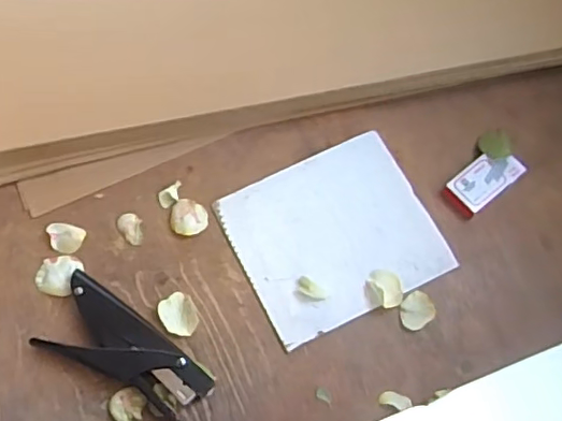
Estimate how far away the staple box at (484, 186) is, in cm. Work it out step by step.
Endpoints: (452, 206), (513, 155)
Physical size ≈ 7.5 cm
Size in pixels = √((513 - 452)² + (206 - 155)²) = 80 px
Focal length ≈ 620 px
Distance from the camera = focal length × physical size / size in pixels = 620 × 7.5 / 80 = 58.1 cm
